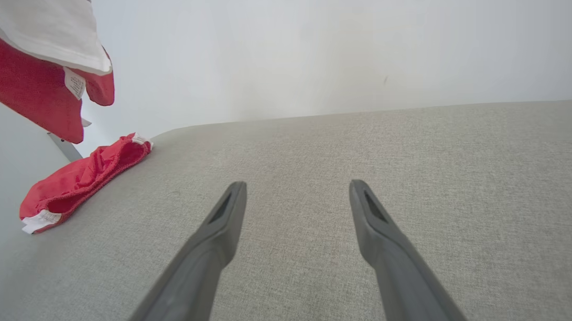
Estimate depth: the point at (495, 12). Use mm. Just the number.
425

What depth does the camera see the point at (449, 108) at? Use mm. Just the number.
345

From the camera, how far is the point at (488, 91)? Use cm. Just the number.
48.5

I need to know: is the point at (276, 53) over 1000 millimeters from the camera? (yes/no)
no

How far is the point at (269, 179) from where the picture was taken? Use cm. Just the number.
30.3

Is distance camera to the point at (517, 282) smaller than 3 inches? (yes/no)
no

